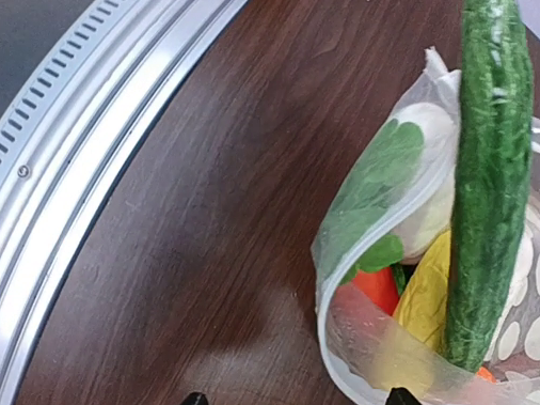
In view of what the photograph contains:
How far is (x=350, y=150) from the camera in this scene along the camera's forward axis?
31.8cm

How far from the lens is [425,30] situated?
1.213ft

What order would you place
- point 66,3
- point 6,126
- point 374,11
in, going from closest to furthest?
point 6,126 < point 66,3 < point 374,11

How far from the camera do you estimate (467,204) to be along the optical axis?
114 mm

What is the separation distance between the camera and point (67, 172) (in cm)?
26.3

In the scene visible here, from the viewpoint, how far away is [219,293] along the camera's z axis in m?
0.274

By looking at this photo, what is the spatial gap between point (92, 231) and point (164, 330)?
0.096 m

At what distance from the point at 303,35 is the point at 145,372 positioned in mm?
332

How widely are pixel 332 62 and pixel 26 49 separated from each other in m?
0.297

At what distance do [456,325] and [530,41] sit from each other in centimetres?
53.3

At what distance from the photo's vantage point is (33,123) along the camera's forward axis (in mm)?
261

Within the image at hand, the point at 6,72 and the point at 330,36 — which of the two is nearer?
the point at 6,72

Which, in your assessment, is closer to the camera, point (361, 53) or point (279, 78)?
point (279, 78)

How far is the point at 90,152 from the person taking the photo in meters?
0.270

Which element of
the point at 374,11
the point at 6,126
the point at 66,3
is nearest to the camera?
the point at 6,126

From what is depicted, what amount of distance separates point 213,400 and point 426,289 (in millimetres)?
186

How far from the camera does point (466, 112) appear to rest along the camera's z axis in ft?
0.339

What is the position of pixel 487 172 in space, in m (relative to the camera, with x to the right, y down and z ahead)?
(0.071, -0.010, 0.104)

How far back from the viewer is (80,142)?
0.269 meters

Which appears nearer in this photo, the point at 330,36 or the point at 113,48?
the point at 113,48

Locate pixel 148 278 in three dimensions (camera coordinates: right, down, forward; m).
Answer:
(-0.094, 0.057, 0.264)

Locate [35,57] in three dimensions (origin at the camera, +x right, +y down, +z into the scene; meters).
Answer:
(-0.218, -0.135, 0.269)

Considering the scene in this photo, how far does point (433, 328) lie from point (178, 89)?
0.265 meters
